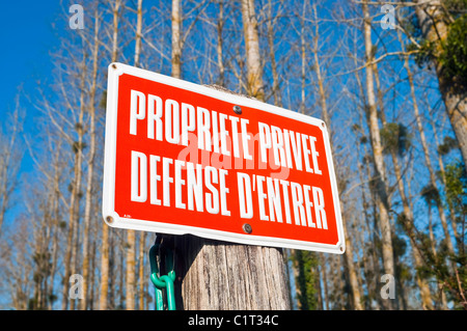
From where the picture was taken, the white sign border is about 76cm away.
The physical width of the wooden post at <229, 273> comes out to 16cm.
